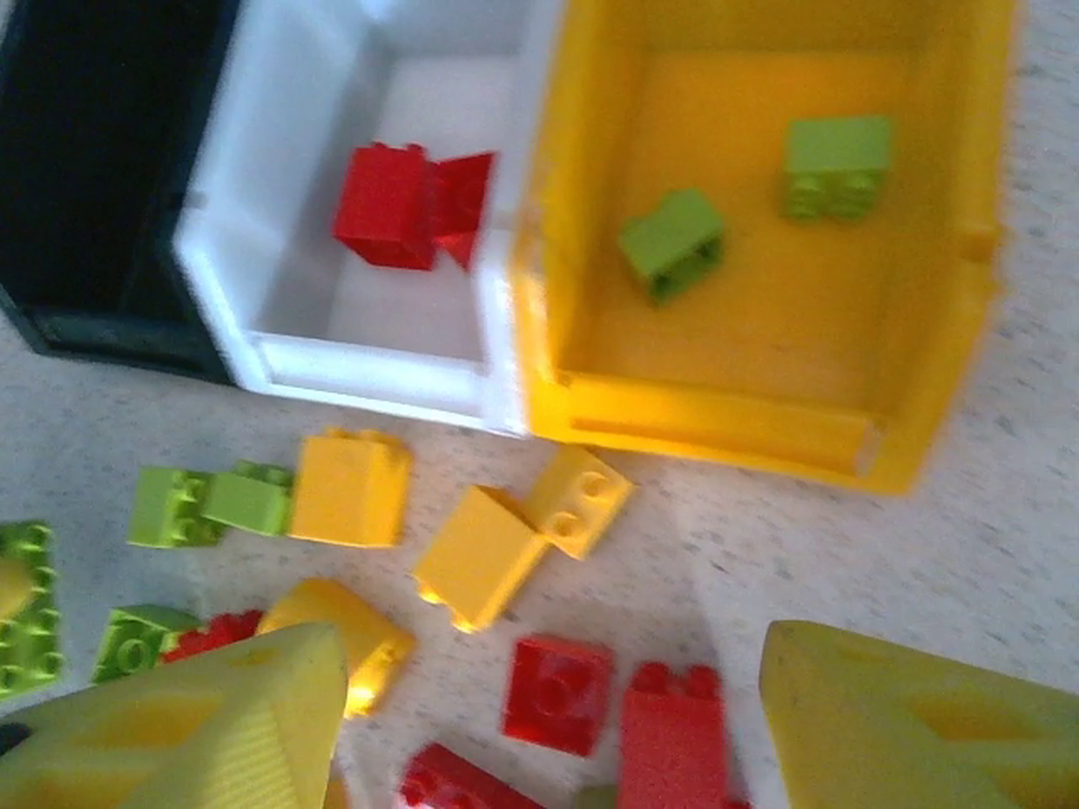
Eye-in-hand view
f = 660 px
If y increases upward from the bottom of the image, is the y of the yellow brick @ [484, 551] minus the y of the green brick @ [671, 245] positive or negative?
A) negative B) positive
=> A
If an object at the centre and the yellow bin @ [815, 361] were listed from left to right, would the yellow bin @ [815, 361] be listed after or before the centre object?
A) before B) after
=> B
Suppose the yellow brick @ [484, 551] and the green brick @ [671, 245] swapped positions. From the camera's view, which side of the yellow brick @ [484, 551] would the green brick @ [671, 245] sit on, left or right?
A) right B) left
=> B
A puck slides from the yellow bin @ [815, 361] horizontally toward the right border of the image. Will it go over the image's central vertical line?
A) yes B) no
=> B
